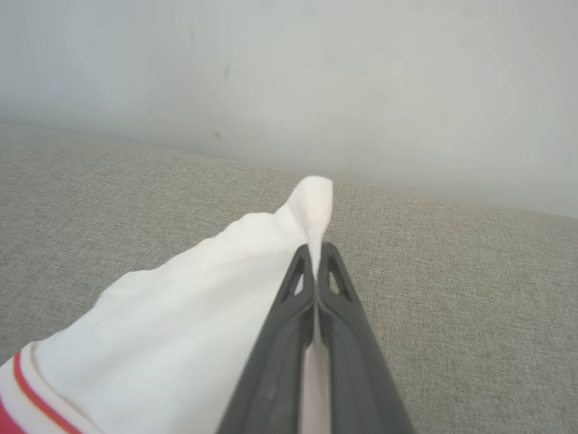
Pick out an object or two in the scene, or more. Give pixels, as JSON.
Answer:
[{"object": "white sleeve", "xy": [197, 312]}]

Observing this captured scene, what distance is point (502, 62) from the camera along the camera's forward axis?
0.293m

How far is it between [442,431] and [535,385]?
0.059 metres

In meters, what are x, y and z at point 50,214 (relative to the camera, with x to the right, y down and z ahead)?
(-0.162, -0.001, 0.235)

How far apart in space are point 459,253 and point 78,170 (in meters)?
0.295

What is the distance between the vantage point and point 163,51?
384 millimetres

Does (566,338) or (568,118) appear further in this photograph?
(568,118)

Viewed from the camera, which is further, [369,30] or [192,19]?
[192,19]

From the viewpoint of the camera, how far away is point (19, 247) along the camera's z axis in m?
0.214

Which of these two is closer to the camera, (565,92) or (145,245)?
(145,245)

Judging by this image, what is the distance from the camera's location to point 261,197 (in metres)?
0.246

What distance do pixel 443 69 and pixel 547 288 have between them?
0.235 m

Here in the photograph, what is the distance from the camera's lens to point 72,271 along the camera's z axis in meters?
0.199

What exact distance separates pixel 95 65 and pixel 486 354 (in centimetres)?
49.7

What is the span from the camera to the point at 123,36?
0.384 meters

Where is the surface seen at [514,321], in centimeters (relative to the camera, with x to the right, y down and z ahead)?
(13.1, 6.0, 16.5)

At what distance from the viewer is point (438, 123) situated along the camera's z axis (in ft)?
1.156

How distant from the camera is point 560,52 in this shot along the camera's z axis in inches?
10.75
